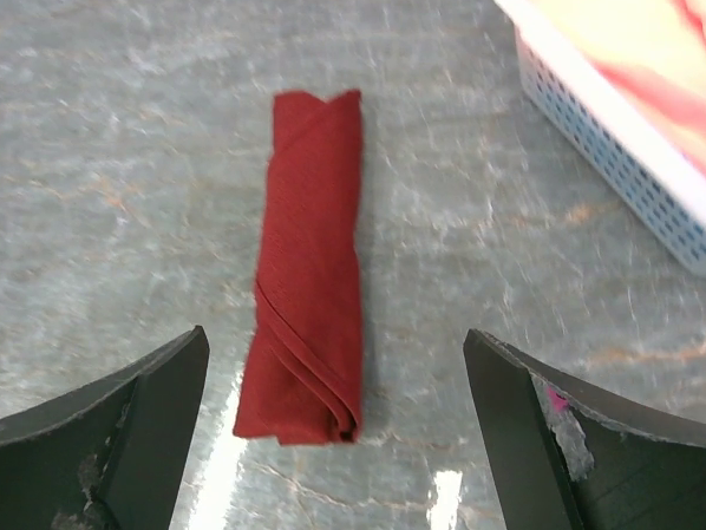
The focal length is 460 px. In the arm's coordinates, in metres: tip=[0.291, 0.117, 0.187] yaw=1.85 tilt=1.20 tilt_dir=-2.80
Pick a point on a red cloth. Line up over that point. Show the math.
Red cloth: at (302, 372)
Spot straight below the gripper: (375, 392)
Gap right in the image ≈ -0.039 m
Gap up in the image ≈ 0.007 m
Image right, in the arm's axes = (cos(yaw), sin(yaw)) = (cos(1.85), sin(1.85)) = (-0.276, 0.961)
Image up, in the arm's axes = (-sin(yaw), cos(yaw)) = (-0.961, -0.276)
Move = gap right × image right + gap up × image up = -0.039 × (-0.276, 0.961) + 0.007 × (-0.961, -0.276) = (0.004, -0.039) m
Target = tip + move = (0.291, 0.117) + (0.004, -0.039) = (0.295, 0.078) m
Length of the move = √(0.004² + (-0.039)²) = 0.039 m
Already lined up (within 0.02 m)? 0.039 ≥ 0.02, so no
